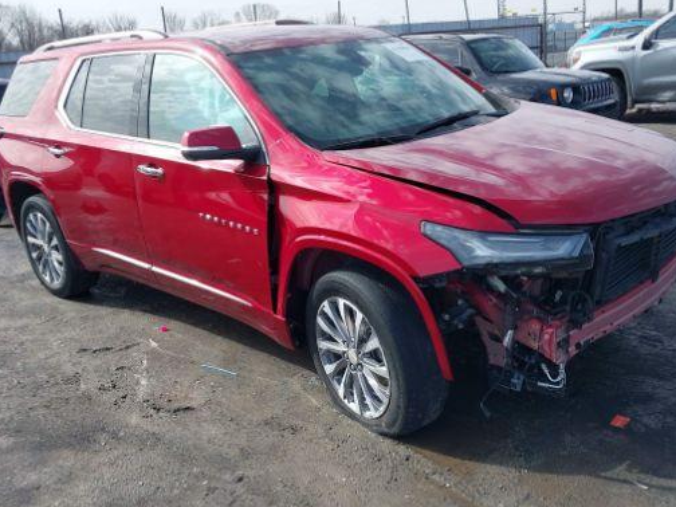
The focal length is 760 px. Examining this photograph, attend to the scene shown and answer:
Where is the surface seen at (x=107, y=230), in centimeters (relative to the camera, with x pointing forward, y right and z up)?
(506, -153, 16)

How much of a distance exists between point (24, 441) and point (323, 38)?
2826 millimetres

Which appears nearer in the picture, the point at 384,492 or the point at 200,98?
the point at 384,492

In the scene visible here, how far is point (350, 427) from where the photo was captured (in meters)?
3.79

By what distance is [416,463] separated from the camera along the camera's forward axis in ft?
11.3

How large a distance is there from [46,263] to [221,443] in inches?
119

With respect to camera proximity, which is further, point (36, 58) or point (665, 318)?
point (36, 58)

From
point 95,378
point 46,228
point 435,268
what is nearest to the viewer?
point 435,268

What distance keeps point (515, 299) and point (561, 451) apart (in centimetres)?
80

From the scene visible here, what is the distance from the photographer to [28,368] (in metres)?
4.84

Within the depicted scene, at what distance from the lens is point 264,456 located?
11.8 ft

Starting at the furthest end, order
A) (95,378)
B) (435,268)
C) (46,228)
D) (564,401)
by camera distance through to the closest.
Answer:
(46,228) → (95,378) → (564,401) → (435,268)

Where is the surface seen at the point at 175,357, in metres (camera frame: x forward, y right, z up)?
(4.80, -1.03, -0.66)

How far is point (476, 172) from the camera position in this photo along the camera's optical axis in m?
3.28

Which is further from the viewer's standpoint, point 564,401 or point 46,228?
point 46,228

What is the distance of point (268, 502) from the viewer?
3250 mm

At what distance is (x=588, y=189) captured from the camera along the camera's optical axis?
3.20 m

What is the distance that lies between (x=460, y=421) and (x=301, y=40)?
2.36 meters

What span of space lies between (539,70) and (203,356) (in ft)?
24.0

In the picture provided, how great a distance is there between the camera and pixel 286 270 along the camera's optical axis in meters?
3.79

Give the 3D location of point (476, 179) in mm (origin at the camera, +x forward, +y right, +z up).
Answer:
(3215, 586, 314)

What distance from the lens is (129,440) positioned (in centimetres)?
386

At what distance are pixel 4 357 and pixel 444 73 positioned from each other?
3442mm
